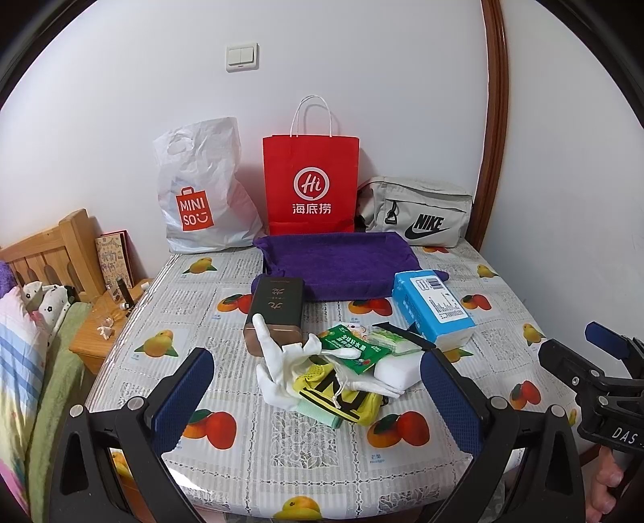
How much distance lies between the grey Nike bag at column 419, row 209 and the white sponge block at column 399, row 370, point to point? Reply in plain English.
approx 47.3 centimetres
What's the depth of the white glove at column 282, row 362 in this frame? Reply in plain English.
29.6 centimetres from the camera.
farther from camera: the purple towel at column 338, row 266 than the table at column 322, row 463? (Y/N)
Y
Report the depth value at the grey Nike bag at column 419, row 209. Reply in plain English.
About 60.5 centimetres from the camera.
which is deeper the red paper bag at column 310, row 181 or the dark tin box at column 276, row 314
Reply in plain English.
That would be the red paper bag.
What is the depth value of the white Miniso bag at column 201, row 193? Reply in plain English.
Roughly 47.4 centimetres.
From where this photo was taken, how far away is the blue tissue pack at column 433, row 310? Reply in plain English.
I'd estimate 36.4 centimetres.
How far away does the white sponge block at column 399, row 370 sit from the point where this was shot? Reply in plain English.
That's 28.1 centimetres.
